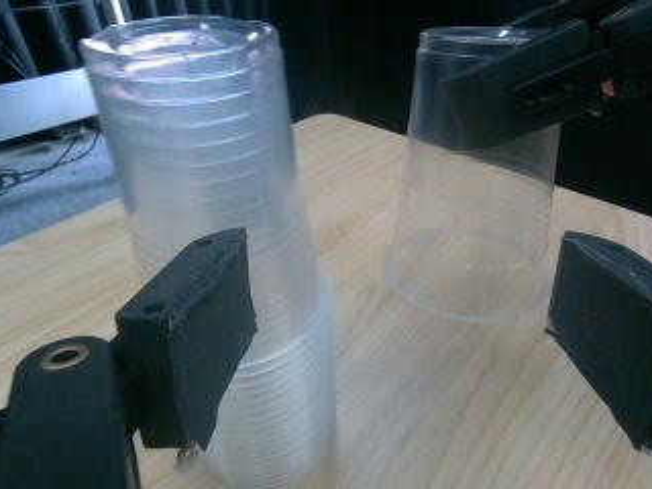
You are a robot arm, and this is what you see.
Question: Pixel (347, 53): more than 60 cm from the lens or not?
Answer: Yep.

